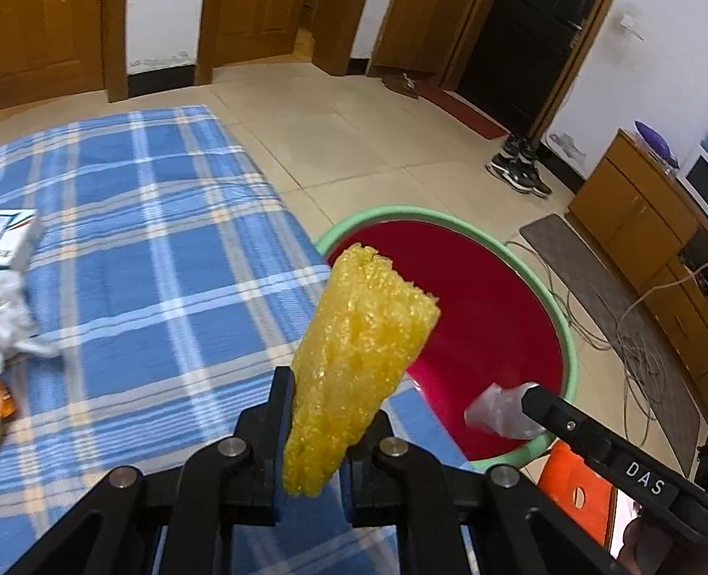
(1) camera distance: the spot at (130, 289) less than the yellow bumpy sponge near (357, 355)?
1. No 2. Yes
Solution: 1
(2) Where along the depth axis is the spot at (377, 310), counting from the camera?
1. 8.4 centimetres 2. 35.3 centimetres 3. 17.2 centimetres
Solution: 1
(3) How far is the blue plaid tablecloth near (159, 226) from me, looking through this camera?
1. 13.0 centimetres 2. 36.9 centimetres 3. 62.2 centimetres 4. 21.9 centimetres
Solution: 4
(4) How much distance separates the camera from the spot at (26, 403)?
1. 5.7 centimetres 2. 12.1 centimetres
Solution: 2
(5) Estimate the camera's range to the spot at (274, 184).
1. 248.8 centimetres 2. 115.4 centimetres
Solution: 2
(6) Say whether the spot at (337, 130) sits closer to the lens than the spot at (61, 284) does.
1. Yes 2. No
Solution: 2
